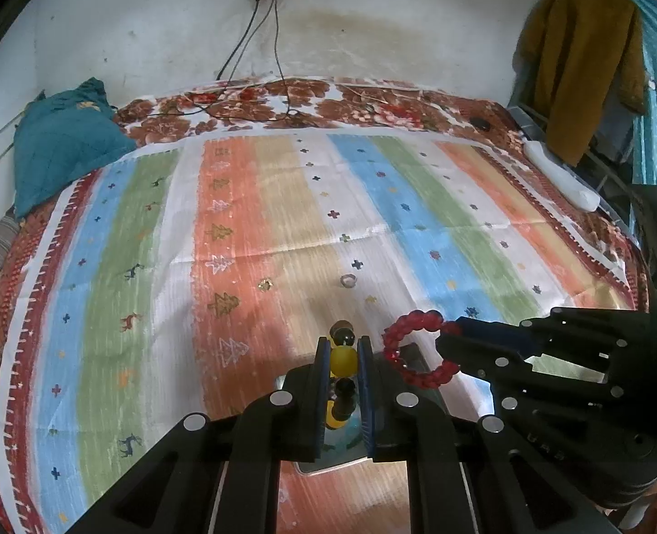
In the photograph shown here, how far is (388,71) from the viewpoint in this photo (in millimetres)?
883

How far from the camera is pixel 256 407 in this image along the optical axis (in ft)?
0.235

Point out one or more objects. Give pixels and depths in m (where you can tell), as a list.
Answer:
- striped bedcover (256,206): 0.460 m
- red bead bracelet (411,349)

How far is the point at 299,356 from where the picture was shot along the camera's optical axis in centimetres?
29.9

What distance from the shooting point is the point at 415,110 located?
85.9cm

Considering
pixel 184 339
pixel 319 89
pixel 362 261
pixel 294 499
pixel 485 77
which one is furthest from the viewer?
pixel 485 77

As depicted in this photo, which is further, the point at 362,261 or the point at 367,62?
the point at 367,62

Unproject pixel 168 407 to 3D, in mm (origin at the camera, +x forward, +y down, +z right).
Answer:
(231, 144, -171)

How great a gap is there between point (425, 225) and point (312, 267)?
22.6 centimetres

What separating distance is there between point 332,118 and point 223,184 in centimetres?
43.9

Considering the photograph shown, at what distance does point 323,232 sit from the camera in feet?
1.426

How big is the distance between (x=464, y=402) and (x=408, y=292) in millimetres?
167

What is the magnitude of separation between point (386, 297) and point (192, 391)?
267 mm

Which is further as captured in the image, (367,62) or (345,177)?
(367,62)

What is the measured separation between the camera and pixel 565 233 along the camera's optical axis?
22.17 inches

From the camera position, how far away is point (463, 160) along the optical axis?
28.12 inches

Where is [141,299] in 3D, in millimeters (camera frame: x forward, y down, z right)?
(315, 41, -252)

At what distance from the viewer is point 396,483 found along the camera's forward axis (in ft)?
0.685
